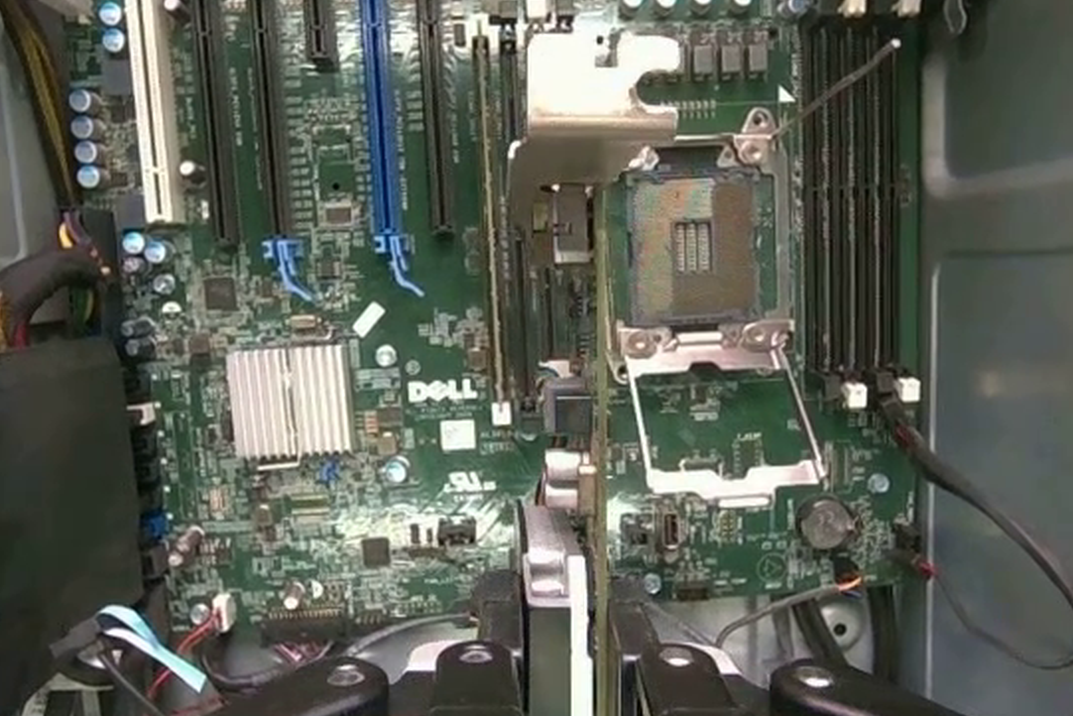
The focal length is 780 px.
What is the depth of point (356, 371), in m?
0.304
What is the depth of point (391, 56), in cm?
29.0
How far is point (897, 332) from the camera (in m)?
0.308
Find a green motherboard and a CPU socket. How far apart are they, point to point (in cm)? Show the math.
Green motherboard: pixel (401, 391), depth ≈ 30.6 cm
CPU socket: pixel (697, 250), depth ≈ 30.3 cm
Gap across the image ≈ 12.7 cm
Depth gap = 30.6 - 30.3 = 0.3 cm
Distance = sqrt(gap across the image^2 + depth gap^2) = sqrt(12.7^2 + 0.3^2) = 12.7 cm
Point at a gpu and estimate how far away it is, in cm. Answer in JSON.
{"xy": [554, 599], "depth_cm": 13.0}
